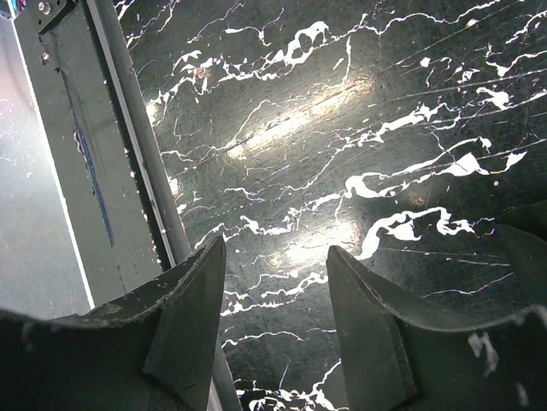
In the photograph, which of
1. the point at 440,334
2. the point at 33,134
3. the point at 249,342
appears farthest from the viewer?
the point at 33,134

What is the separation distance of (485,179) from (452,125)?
0.044 m

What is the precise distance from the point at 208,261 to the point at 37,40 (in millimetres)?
471

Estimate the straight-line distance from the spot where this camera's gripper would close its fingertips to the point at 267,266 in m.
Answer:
0.157

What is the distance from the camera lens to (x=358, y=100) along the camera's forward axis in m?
0.261

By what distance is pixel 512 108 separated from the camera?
219 millimetres

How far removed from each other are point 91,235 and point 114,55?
209 millimetres

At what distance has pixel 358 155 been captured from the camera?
0.263m

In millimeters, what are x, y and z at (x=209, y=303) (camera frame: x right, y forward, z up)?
(-24, 122, -34)

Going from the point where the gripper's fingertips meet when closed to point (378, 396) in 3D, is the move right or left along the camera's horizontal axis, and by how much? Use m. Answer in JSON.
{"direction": "right", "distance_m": 0.025}

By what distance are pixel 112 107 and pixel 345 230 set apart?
0.293 m

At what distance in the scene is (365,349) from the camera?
8.8 cm

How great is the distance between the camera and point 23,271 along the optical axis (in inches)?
18.05

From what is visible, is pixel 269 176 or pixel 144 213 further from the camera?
pixel 144 213

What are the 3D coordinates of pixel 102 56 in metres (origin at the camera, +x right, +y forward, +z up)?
(-0.200, 0.381, 0.176)

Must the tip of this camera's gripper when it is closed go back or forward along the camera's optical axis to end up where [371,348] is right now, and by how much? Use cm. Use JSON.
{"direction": "back", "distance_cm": 6.8}

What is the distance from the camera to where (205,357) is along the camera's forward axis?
0.383 feet

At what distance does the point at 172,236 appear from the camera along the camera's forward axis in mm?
354

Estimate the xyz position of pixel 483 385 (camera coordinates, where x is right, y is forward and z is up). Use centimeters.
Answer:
(2.7, 4.3, -2.3)

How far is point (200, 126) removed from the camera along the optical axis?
1.070 ft

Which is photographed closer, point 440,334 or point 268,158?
point 440,334

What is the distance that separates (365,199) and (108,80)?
316mm

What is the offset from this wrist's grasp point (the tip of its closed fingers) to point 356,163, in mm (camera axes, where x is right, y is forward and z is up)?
(65, 115, 56)

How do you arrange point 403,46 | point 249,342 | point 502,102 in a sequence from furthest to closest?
point 249,342
point 403,46
point 502,102

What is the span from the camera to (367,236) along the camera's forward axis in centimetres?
26.3

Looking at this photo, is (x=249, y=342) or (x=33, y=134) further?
(x=33, y=134)

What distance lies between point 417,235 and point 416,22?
15.5 cm
